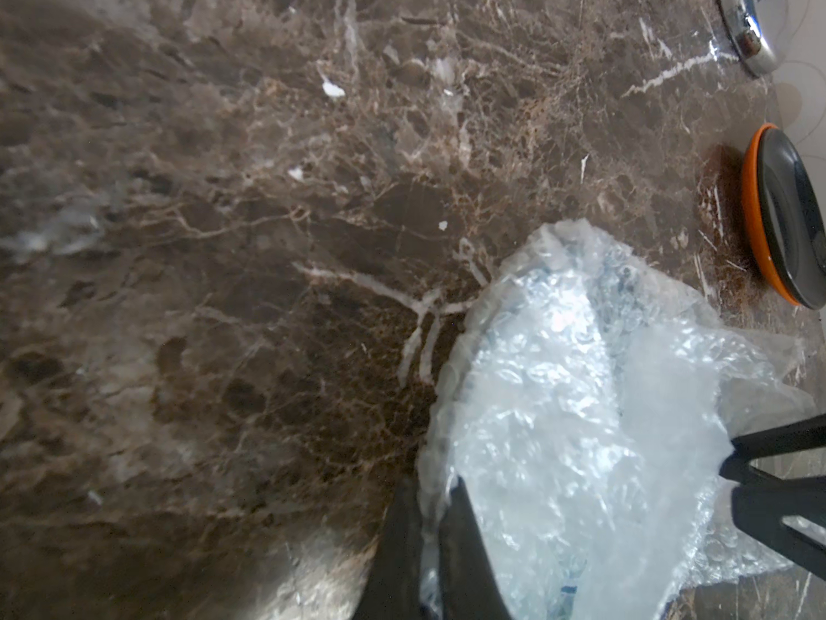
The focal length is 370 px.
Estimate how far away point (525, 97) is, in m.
0.176
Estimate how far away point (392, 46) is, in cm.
13.7
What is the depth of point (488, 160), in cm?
15.8
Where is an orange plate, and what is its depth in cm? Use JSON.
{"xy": [751, 215], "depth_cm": 29.2}
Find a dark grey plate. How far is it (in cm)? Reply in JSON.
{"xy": [795, 227], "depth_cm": 34.5}
